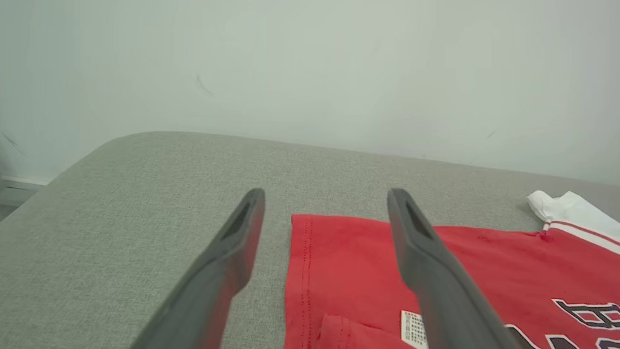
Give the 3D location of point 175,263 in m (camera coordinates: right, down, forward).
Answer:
(-0.108, 0.071, 0.249)

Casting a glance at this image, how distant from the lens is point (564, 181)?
1.473ft

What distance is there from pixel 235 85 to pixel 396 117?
306mm

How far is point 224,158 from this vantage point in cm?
38.8

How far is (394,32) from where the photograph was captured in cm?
50.0

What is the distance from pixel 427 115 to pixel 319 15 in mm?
266

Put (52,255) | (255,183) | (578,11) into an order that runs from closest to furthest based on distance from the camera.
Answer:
(52,255), (255,183), (578,11)

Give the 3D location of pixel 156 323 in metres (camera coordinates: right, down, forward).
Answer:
(-0.031, 0.030, 0.062)

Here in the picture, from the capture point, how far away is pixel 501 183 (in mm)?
407

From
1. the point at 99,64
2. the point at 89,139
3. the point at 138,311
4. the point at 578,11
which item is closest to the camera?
the point at 138,311

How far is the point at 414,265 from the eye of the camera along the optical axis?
76 mm

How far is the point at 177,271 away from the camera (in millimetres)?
243

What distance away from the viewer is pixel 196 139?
439 mm

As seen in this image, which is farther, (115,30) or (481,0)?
(115,30)

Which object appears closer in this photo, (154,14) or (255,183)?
(255,183)

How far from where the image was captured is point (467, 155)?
2.002ft

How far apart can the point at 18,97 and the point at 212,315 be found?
0.795 metres

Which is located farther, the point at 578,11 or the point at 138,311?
the point at 578,11

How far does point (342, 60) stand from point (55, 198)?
0.443 meters

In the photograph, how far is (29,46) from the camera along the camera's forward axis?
54.9 cm

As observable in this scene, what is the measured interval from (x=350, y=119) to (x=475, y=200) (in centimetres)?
29.1

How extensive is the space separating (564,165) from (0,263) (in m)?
0.865

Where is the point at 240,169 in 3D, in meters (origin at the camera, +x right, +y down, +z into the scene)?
(-0.083, -0.006, 0.367)
